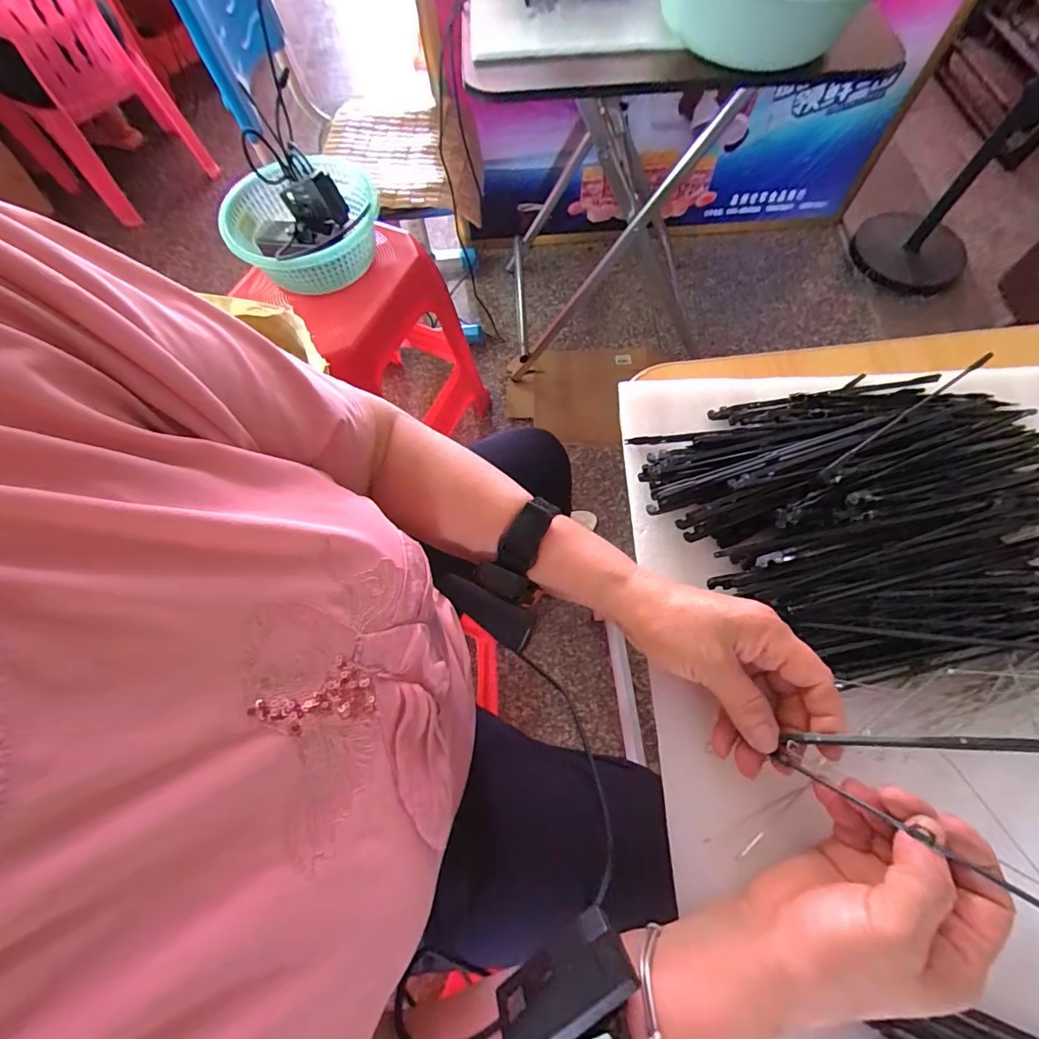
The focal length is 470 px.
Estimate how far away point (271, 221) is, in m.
0.722
